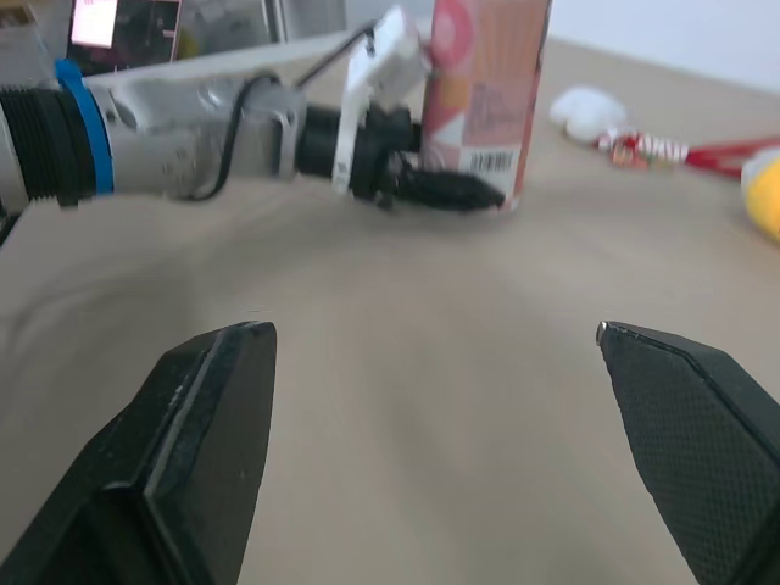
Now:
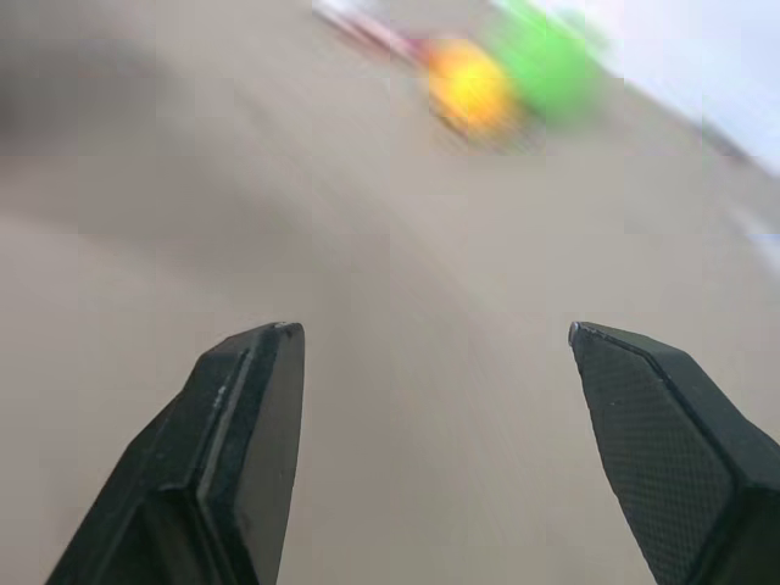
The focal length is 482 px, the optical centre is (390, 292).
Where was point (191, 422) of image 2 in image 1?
on the gripper
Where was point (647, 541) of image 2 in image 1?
on the gripper
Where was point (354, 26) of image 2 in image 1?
[586, 134]
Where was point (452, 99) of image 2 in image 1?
[749, 197]
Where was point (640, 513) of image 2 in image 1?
on the gripper
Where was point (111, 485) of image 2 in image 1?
on the gripper
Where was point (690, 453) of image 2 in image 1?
on the gripper
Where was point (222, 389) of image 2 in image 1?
on the gripper
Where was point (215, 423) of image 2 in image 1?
on the gripper
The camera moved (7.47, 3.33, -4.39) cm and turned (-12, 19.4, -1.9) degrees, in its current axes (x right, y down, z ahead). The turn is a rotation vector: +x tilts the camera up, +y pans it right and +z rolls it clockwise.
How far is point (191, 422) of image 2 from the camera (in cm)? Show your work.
Match in image 1: it moves with the camera, so can't triangulate
Depth by eye: about 6.2 cm
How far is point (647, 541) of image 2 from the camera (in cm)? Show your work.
Match in image 1: it moves with the camera, so can't triangulate
Depth by eye: about 7.4 cm
